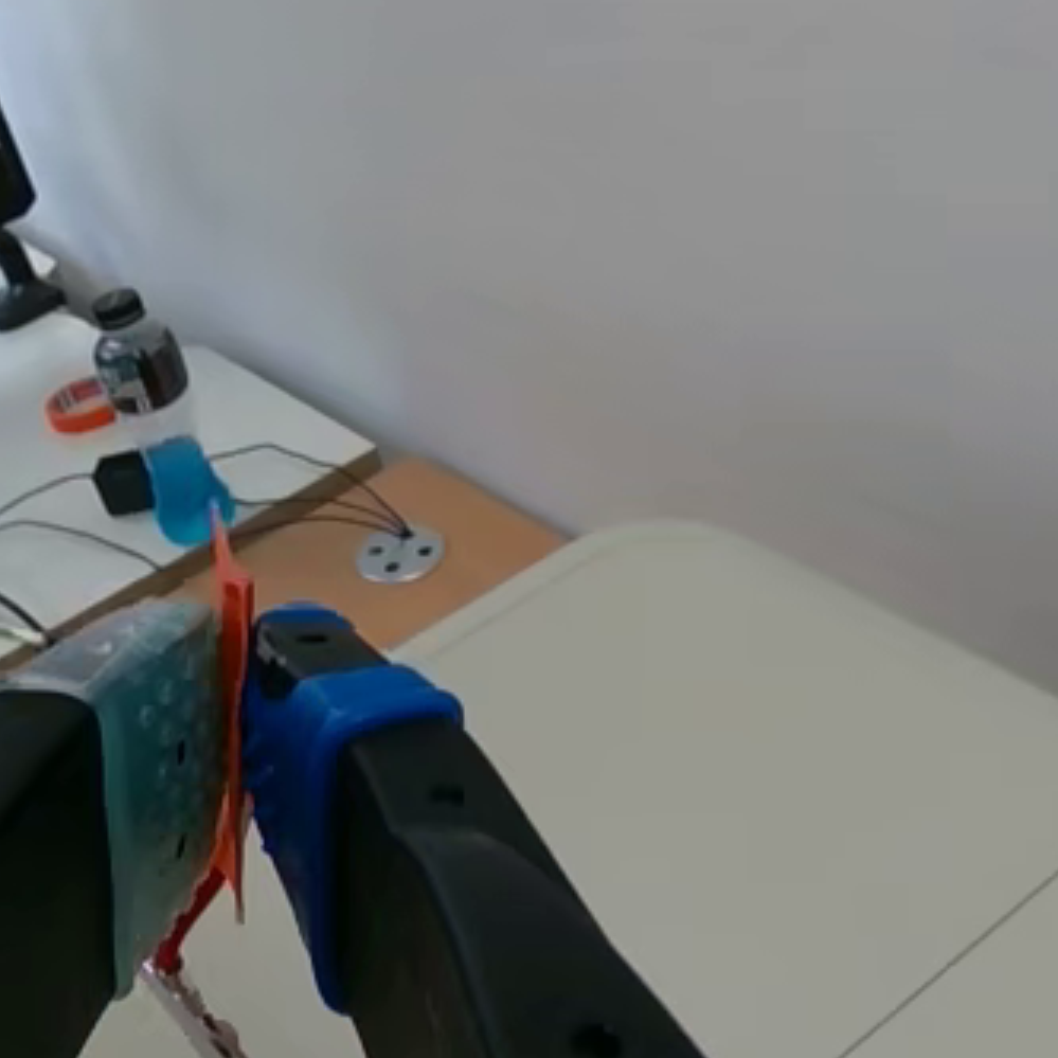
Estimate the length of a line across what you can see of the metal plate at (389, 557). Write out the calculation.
True size ≈ 7.5 cm
Edge pixels: (356, 563), (447, 548)
Apparent size = √((447 - 356)² + (563 - 548)²) = 92 px
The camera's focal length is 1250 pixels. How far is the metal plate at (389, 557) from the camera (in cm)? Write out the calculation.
Distance from the camera = focal length · true size / apparent size = 1250 · 7.5 / 92 = 101.9 cm
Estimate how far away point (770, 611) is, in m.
0.547
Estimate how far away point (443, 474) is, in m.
1.087
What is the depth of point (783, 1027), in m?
0.402
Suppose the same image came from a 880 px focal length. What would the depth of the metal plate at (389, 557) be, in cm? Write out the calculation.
Distance from the camera = focal length · true size / apparent size = 880 · 7.5 / 92 = 71.7 cm
